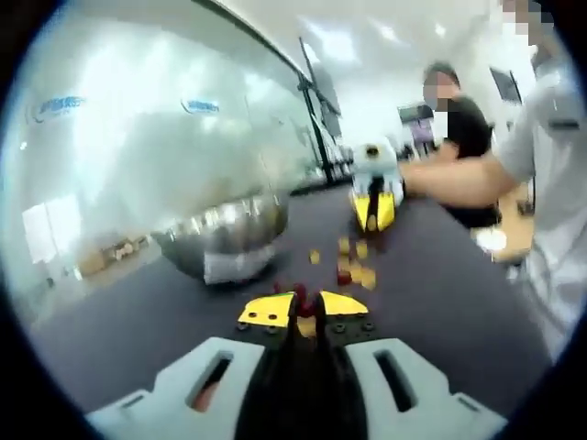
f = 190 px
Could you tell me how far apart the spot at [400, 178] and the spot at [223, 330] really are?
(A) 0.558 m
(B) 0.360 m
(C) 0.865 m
(B)
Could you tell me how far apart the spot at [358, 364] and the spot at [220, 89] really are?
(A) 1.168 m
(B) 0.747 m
(A)
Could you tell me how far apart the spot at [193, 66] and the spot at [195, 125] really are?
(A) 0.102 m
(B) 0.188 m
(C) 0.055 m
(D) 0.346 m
(D)
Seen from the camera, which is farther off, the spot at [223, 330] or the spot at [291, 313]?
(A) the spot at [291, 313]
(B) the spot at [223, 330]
(B)
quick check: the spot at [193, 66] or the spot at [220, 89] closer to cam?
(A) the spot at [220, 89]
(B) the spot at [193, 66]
(B)
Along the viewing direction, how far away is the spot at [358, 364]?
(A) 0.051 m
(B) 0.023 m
(A)
